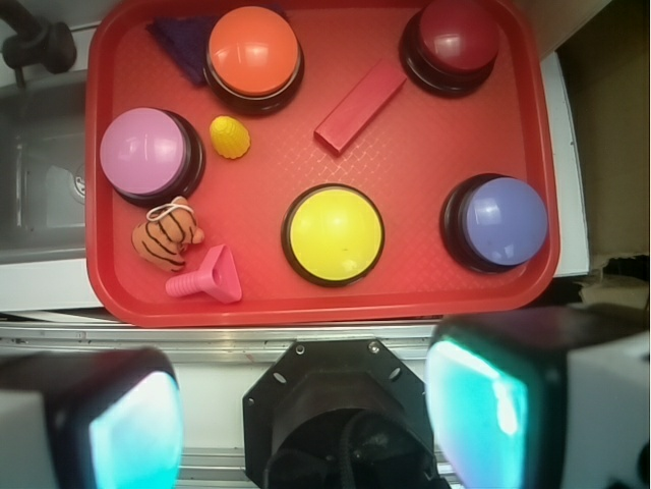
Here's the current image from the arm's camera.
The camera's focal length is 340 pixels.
At what distance from the camera does the spot at (x=358, y=105) appear?
Answer:
28.7 cm, roughly.
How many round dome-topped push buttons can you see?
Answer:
I can see five round dome-topped push buttons.
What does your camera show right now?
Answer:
I see a red tray holding colourful push buttons and a few small items, including a striped tiger toy, a yellow egg-like object, a red block, a pink triangular piece and a dark purple cloth, with my gripper at the bottom of the view.
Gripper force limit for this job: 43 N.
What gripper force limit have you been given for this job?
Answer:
My gripper force limit for this job is 43 N.
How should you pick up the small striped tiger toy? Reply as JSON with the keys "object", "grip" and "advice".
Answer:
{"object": "striped tiger toy", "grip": "gentle pinch across the body", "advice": "Close the fingers slowly around its body, and avoid snagging the white string."}
If I'm looking through this camera, how far away is pixel (x=407, y=55)?
Answer:
It's roughly 29.0 cm from the lens.
Is the red plastic tray at (x=103, y=205) at less than 20 cm from the camera? (Y/N)
Answer:
N
